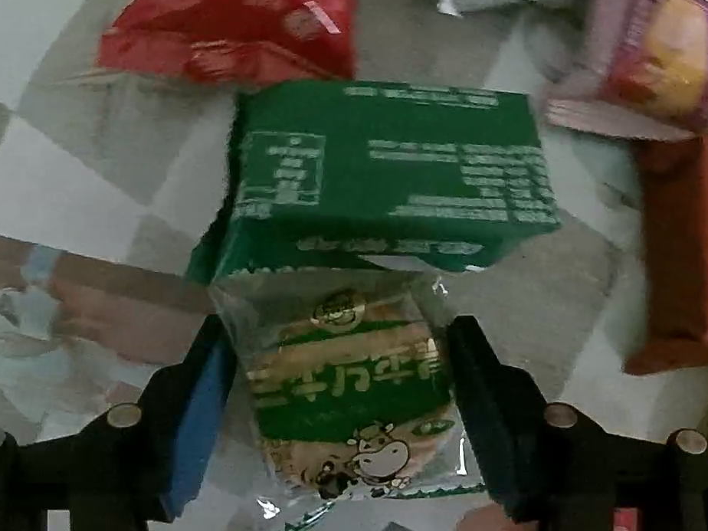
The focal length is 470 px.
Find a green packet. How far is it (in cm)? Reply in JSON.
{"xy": [362, 175], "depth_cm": 9.6}
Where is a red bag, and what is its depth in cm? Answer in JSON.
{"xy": [255, 2], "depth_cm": 10.6}
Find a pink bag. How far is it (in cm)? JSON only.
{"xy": [664, 9], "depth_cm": 9.5}
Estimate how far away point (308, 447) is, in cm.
9.6
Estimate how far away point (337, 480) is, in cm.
9.6
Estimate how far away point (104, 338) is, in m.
0.12
